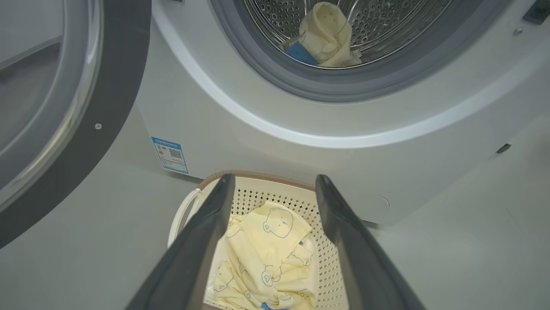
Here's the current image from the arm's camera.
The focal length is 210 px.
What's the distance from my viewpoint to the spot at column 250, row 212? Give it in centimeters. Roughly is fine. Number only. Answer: 48
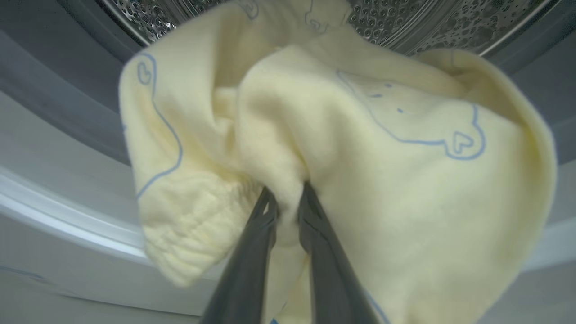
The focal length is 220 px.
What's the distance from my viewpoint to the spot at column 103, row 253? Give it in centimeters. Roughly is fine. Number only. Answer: 16
